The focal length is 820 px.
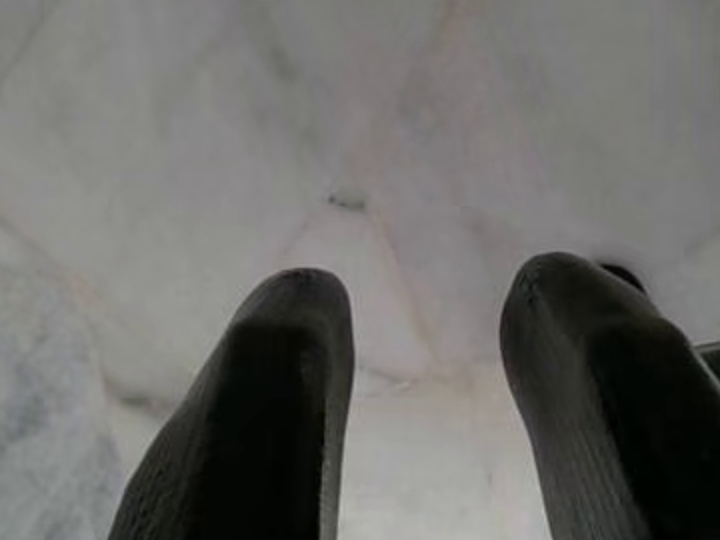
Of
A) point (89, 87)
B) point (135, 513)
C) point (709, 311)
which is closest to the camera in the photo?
point (135, 513)

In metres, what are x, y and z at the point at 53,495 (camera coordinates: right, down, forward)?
(-0.282, 0.206, 0.762)

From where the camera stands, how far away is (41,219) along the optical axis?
0.751m

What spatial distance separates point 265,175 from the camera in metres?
0.693

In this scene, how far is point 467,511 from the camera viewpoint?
0.670 meters

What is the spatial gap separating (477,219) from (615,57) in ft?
0.539

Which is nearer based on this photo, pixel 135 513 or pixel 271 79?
pixel 135 513

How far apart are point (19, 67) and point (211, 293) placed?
28.4 centimetres

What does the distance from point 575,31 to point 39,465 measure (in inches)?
23.86

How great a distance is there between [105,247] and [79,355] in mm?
102

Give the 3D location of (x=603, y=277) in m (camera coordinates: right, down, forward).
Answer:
(0.028, 0.001, 0.093)

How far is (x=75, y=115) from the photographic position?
0.738 metres

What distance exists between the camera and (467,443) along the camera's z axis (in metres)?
0.666

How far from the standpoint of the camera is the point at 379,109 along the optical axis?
0.667 meters

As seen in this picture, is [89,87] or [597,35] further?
[89,87]

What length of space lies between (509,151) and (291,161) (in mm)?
181

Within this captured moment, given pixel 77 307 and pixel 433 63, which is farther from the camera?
pixel 77 307

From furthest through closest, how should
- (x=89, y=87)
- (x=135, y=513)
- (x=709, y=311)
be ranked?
(x=89, y=87), (x=709, y=311), (x=135, y=513)

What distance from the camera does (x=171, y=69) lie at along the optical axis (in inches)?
27.94

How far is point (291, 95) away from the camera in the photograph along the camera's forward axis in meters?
0.684

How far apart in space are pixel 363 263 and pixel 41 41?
0.367m

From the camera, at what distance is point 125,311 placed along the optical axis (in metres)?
0.733

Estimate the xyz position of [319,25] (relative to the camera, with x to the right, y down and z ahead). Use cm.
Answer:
(-3.4, -20.5, 67.5)
